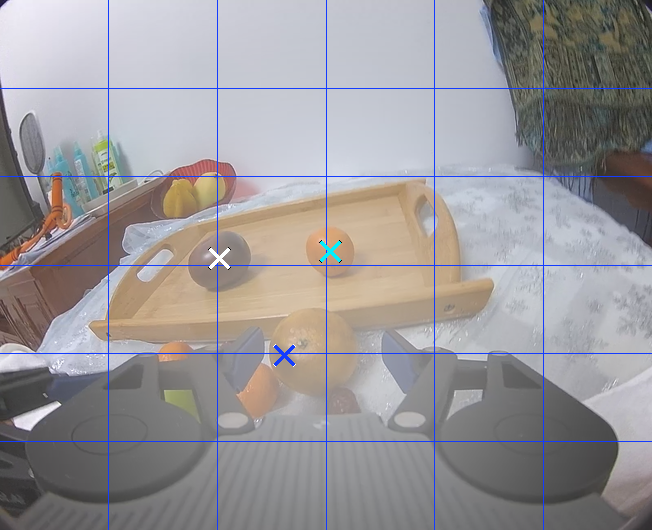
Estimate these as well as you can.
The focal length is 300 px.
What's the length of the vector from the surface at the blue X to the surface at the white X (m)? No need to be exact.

0.17

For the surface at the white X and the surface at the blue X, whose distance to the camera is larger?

surface at the white X

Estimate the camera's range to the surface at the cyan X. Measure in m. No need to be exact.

0.25

